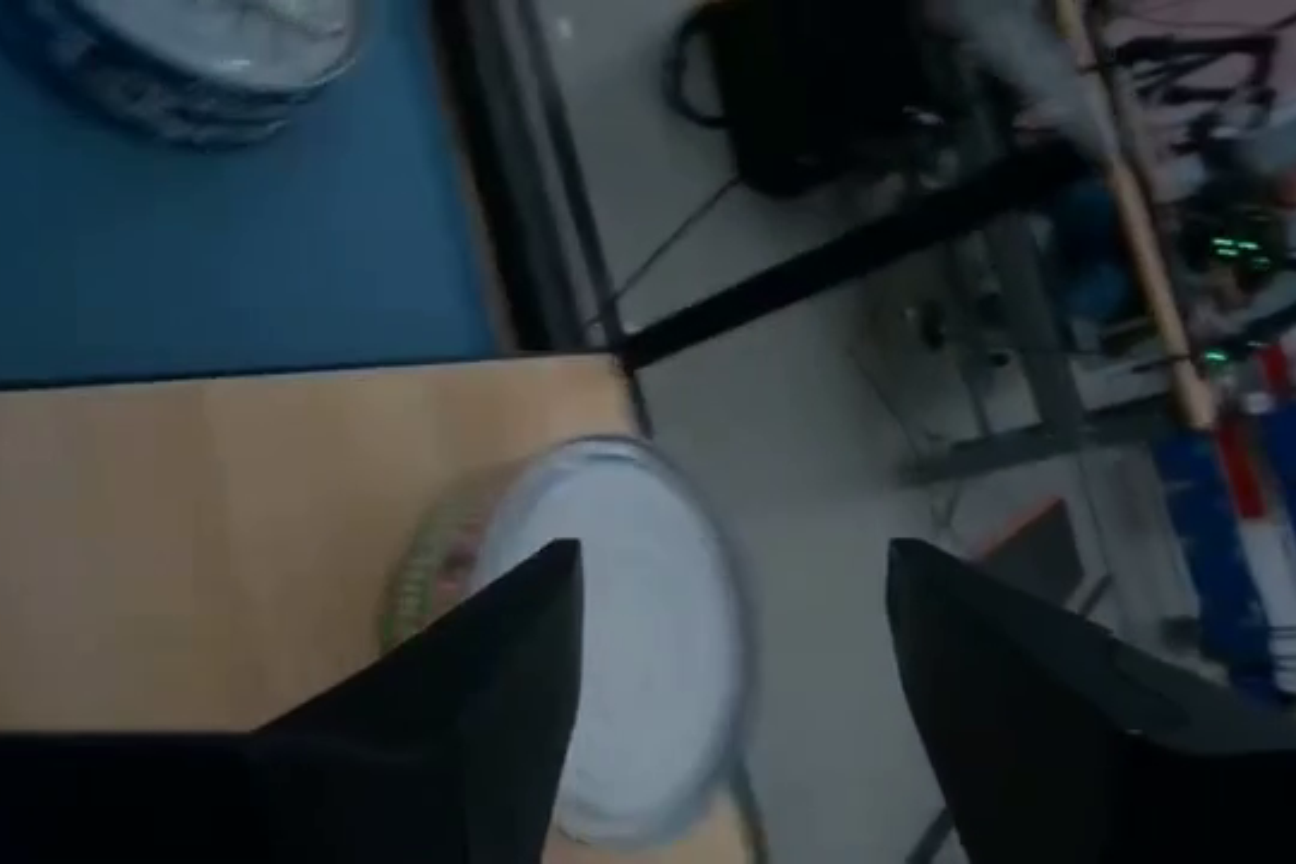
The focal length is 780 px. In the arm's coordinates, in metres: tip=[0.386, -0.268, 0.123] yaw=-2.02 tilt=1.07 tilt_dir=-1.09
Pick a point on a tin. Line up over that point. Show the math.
Tin: at (603, 598)
Spot straight below the gripper: (311, 665)
Gap right in the picture ≈ 0.024 m
Gap up in the picture ≈ 0.008 m
Picture right, in the arm's axes = (cos(yaw), sin(yaw)) = (cos(-2.02), sin(-2.02)) = (-0.434, -0.901)
Picture up, in the arm's axes = (-sin(yaw), cos(yaw)) = (0.901, -0.434)
Move = gap right · picture right + gap up · picture up = 0.024 · (-0.434, -0.901) + 0.008 · (0.901, -0.434) = (-0.003, -0.025) m
Target = tip + move = (0.386, -0.268) + (-0.003, -0.025) = (0.383, -0.293) m
Length of the move = √((-0.003)² + (-0.025)²) = 0.025 m
Already lined up (within 0.02 m)? 0.025 ≥ 0.02, so no
